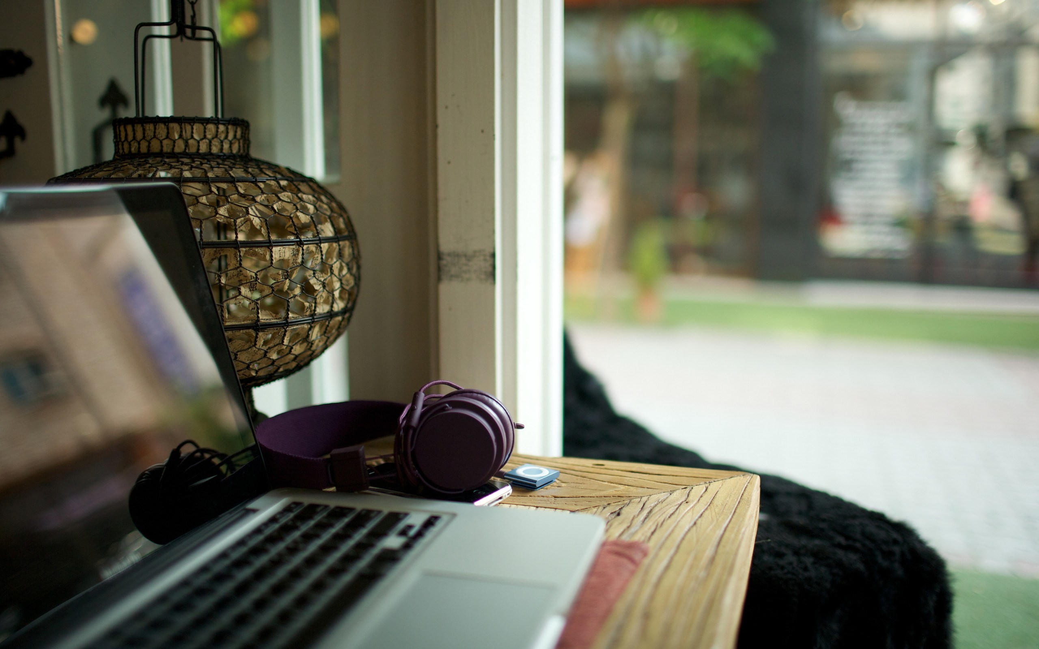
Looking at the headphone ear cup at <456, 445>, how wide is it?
Approximately 2.5in
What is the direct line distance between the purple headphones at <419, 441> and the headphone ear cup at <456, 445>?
Approximately 1.0in
